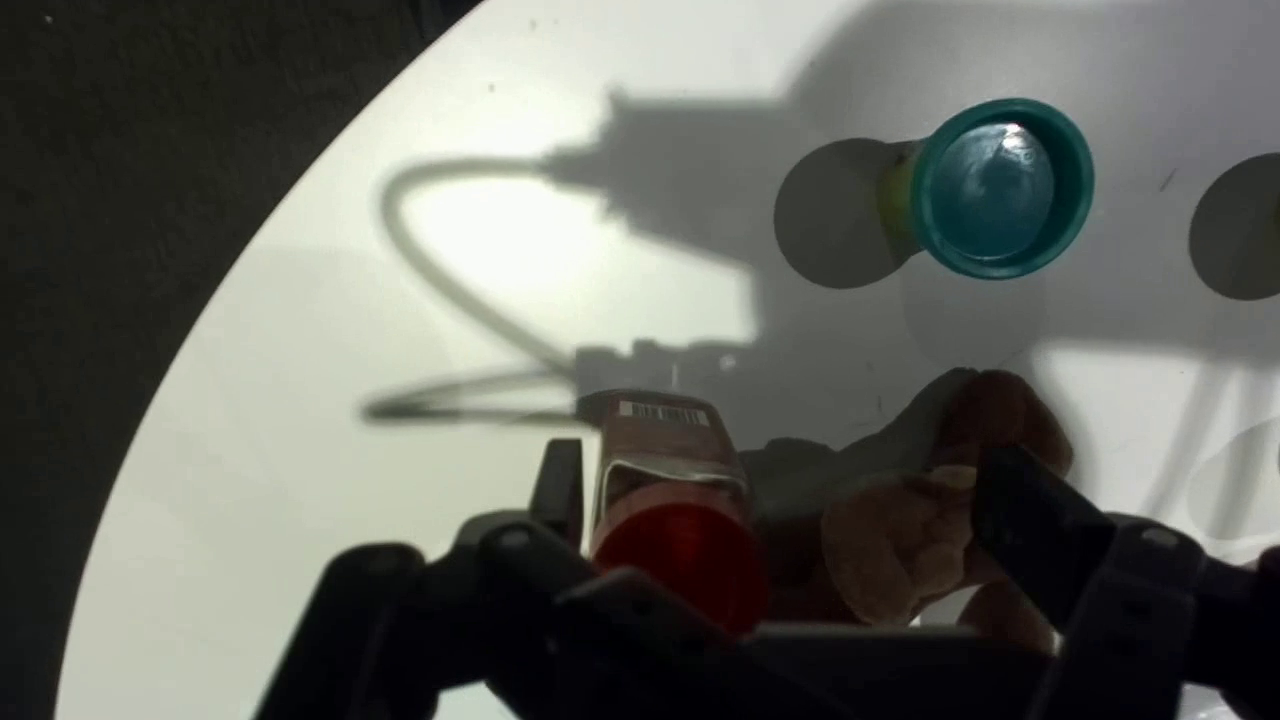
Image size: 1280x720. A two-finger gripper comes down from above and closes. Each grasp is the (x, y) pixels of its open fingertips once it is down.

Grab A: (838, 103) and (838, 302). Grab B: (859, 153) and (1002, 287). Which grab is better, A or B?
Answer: B

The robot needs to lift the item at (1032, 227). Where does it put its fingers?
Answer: [[951, 304], [973, 72]]

